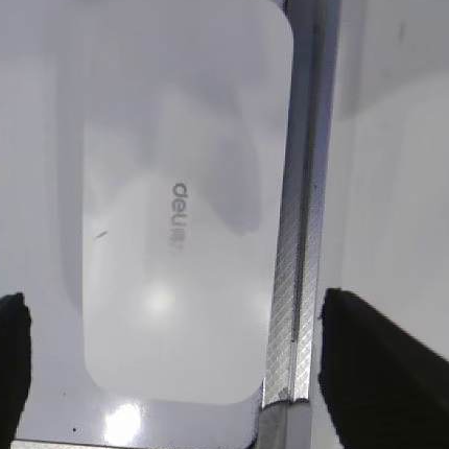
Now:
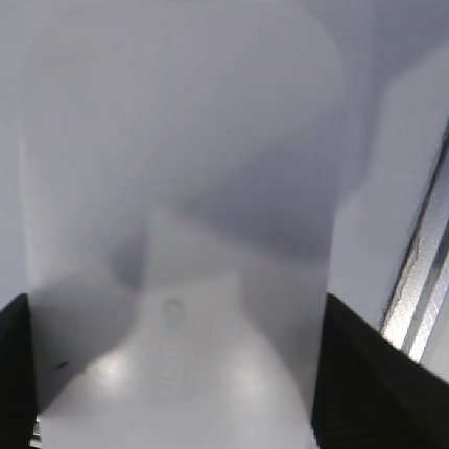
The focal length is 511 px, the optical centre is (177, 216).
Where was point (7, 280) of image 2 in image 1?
out of view
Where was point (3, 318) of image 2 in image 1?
on the gripper
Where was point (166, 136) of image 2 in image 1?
out of view
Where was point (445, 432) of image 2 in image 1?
on the gripper
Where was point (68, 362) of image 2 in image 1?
moved
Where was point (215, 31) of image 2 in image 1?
out of view
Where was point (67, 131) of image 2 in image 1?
out of view
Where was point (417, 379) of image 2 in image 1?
on the gripper
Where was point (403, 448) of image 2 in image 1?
on the gripper
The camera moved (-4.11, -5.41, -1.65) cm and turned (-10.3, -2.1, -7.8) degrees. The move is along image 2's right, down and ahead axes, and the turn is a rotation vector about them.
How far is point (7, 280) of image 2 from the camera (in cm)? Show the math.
Same point in image 1: out of view, so can't triangulate
Estimated depth ≈ 22.5 cm
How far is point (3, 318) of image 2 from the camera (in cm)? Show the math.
Same point in image 1: it moves with the camera, so can't triangulate
Estimated depth ≈ 10.2 cm
